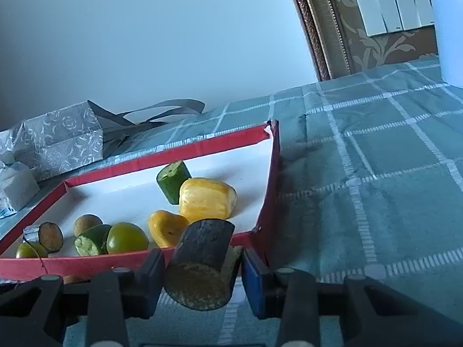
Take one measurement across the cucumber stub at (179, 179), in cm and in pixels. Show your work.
Real size ≈ 3.2 cm
Edges: (162, 190), (189, 174)
Size in pixels = sqrt((189 - 162)^2 + (190 - 174)^2) = 31 px
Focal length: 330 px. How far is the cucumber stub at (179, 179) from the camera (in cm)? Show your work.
Distance from the camera = focal length * real size / size in pixels = 330 * 3.2 / 31 = 34.1 cm
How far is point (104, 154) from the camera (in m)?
0.576
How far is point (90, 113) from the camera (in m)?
0.563
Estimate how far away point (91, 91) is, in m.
0.863
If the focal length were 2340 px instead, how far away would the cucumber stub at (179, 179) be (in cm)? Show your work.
Distance from the camera = focal length * real size / size in pixels = 2340 * 3.2 / 31 = 241.5 cm
